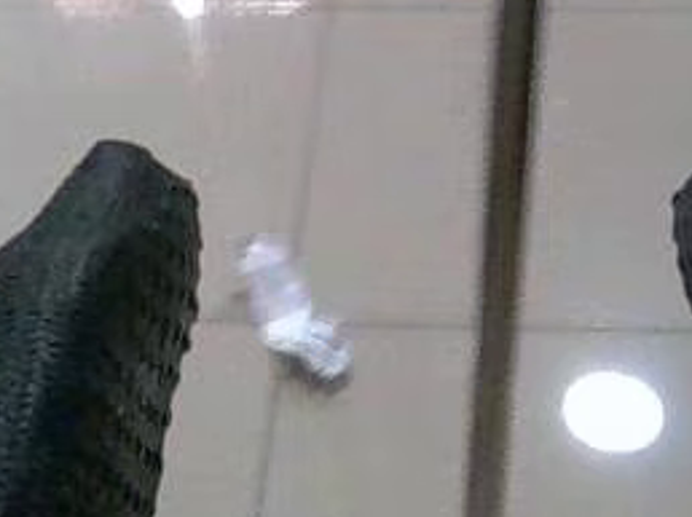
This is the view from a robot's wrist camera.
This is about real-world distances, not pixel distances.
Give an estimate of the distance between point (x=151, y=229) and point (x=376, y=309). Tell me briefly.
Straight-line distance, point (x=151, y=229) to point (x=376, y=309): 89.5 centimetres.

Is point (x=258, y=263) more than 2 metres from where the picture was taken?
No.

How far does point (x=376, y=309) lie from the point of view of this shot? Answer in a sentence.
Measured from the camera, point (x=376, y=309) is 97.8 centimetres away.

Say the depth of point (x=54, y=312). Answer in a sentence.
In camera coordinates, point (x=54, y=312) has a depth of 7.1 centimetres.

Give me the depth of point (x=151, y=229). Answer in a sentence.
The distance from the camera to point (x=151, y=229) is 8.5 centimetres.

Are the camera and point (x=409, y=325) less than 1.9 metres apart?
Yes.

